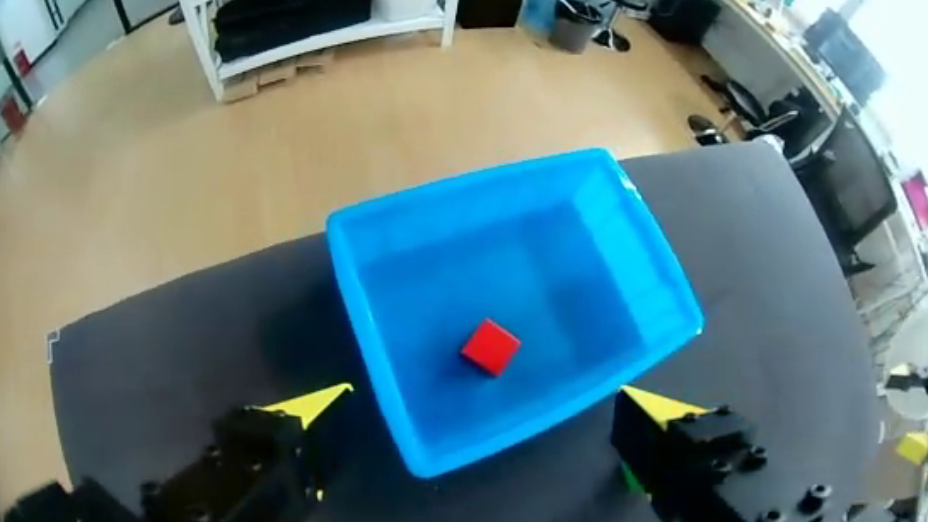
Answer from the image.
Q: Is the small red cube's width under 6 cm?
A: Yes.
